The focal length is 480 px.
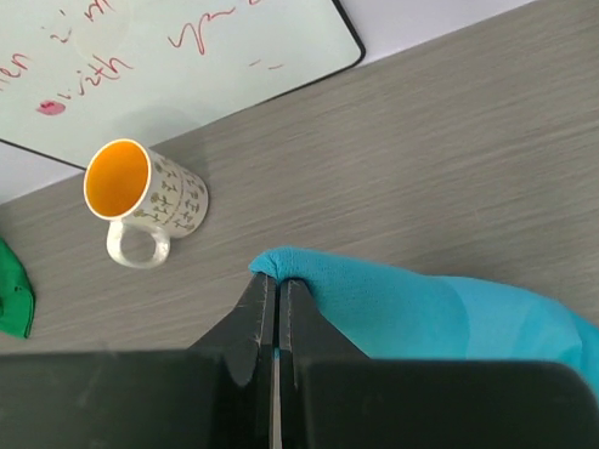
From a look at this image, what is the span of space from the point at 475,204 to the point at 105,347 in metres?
0.470

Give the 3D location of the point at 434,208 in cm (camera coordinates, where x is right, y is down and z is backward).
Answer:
(13.7, -1.7, -48.7)

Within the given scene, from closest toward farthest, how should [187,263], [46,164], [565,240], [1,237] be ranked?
1. [565,240]
2. [187,263]
3. [46,164]
4. [1,237]

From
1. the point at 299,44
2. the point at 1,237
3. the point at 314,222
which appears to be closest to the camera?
the point at 299,44

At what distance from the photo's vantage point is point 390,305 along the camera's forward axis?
18.8cm

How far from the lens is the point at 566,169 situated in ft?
1.482

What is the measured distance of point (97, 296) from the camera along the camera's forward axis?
61.1 cm

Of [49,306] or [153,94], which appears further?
[49,306]

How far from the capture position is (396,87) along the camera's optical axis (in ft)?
1.734

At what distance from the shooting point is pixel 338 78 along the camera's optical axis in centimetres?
55.6

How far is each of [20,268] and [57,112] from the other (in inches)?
10.61

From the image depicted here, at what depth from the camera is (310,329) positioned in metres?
0.099

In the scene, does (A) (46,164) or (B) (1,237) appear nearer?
(A) (46,164)

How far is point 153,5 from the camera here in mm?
398

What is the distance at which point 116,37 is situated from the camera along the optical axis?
42.5 centimetres

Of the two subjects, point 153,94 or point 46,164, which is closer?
point 153,94

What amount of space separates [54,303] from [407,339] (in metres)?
0.584

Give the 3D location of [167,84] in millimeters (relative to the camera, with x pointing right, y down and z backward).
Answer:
(-142, -151, -508)

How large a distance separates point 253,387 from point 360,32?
49.0 cm

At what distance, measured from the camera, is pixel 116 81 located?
48.5 centimetres

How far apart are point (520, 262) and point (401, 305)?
30.4 cm

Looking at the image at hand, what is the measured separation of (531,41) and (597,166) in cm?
14.6

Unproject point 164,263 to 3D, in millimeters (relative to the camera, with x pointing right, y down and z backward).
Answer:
(-168, 49, -588)
